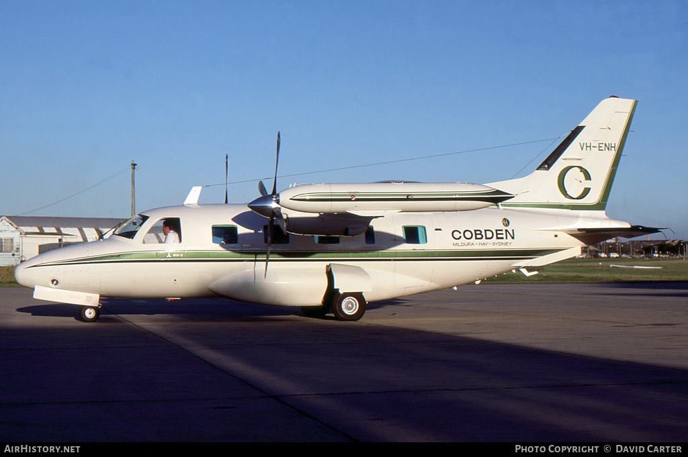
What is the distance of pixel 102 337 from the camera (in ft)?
44.2

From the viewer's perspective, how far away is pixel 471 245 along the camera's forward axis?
1847cm

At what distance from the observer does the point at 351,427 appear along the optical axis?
6.19m

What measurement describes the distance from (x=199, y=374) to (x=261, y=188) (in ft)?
28.2

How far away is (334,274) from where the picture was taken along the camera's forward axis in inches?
664

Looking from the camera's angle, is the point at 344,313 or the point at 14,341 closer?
the point at 14,341

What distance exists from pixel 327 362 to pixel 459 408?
3677 mm

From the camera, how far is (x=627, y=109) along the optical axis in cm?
1970

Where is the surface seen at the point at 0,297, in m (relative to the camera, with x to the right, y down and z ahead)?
(-13.83, 2.79, 26.05)

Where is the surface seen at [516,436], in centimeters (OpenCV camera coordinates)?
(156, 189, 586)

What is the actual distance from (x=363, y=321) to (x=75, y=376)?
9.60 metres

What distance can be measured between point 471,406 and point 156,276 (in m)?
11.4

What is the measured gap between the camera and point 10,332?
14352 millimetres

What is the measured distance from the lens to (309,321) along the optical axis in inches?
688

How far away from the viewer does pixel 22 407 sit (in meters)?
6.98

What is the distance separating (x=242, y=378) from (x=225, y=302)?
17271mm

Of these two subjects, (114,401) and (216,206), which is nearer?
(114,401)

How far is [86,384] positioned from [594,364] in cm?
750

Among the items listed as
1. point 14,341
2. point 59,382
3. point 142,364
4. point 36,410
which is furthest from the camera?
point 14,341

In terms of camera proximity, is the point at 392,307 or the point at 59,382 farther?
the point at 392,307

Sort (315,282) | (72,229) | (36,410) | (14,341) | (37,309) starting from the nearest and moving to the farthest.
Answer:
(36,410), (14,341), (315,282), (37,309), (72,229)

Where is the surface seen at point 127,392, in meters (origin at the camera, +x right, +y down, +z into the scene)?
(-2.64, 2.00, 7.88)

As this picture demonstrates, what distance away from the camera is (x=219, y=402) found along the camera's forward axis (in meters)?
7.26
